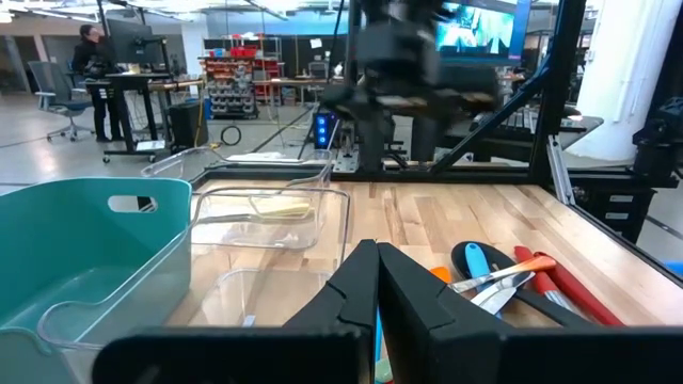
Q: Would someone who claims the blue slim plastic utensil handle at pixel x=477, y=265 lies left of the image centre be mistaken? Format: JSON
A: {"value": "yes"}
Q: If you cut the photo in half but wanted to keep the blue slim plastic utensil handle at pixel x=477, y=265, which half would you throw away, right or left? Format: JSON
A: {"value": "left"}
